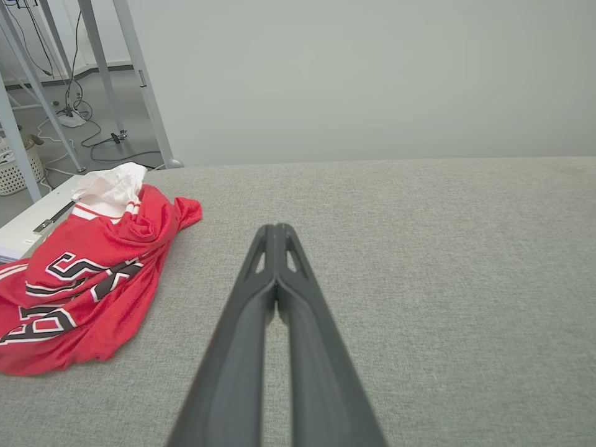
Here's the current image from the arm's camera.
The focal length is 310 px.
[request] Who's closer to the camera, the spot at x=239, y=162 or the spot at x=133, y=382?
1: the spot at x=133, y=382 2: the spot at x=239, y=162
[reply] 1
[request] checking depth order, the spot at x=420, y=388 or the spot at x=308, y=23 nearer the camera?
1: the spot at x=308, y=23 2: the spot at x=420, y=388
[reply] 2
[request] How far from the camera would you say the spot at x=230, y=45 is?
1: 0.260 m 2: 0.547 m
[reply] 2
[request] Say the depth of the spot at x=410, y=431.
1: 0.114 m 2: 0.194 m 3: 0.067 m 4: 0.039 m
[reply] 2
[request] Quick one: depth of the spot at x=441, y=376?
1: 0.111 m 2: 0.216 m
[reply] 2
